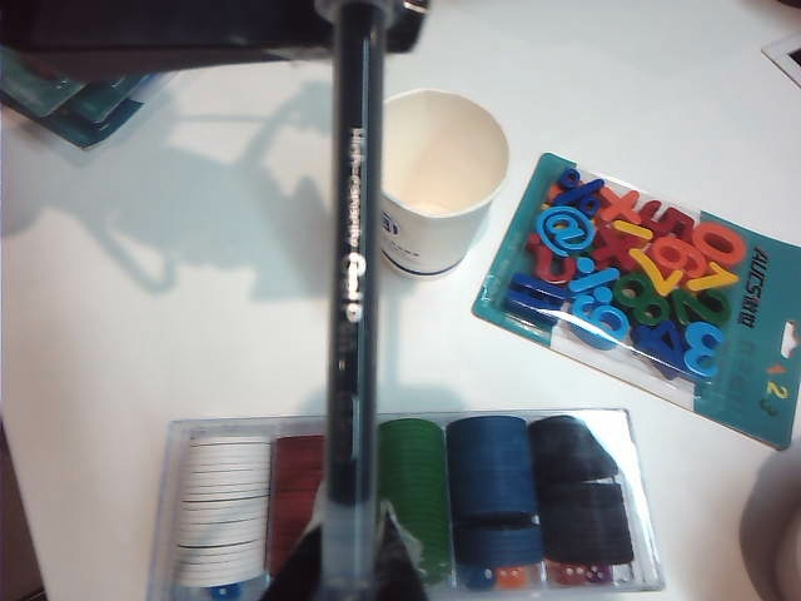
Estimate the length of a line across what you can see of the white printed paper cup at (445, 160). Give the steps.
True size ~ 9.2 cm
Opposite edges: (442, 271), (447, 92)
Size in the image = sqrt((447 - 442)**2 + (271 - 92)**2) = 179 px
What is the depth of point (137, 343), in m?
0.308
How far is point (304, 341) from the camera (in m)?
0.312
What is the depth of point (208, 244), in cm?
33.5
